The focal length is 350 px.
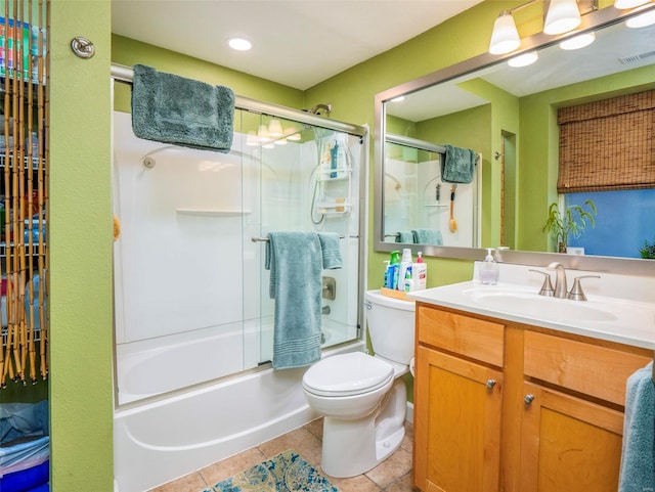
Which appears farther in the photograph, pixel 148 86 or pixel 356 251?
pixel 356 251

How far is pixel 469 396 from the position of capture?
129cm

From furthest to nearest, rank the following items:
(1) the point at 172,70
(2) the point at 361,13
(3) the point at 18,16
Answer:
(1) the point at 172,70, (2) the point at 361,13, (3) the point at 18,16

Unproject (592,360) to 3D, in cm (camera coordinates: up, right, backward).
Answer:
(-33, 76, -101)

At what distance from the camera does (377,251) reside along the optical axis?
238cm

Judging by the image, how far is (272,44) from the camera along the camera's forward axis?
218cm

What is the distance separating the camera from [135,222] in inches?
89.0

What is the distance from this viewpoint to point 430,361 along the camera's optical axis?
1422mm

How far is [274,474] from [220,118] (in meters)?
1.69

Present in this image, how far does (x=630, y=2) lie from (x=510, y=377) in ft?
4.68

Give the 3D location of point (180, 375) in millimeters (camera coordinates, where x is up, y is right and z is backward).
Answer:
(-837, -946, -2266)

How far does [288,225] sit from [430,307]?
1.02 metres

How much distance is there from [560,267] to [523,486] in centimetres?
82

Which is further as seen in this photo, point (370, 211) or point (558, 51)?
point (370, 211)

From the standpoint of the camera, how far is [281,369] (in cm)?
199

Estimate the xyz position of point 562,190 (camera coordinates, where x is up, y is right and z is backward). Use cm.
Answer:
(24, 102, -152)

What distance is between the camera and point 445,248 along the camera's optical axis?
196 centimetres

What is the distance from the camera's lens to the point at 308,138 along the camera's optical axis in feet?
7.28

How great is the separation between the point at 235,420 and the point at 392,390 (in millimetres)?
861

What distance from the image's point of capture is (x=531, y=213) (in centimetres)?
161

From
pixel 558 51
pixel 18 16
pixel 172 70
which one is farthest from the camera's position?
pixel 172 70

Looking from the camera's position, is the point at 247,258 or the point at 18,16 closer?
the point at 18,16

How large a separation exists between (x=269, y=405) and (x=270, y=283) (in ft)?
2.24
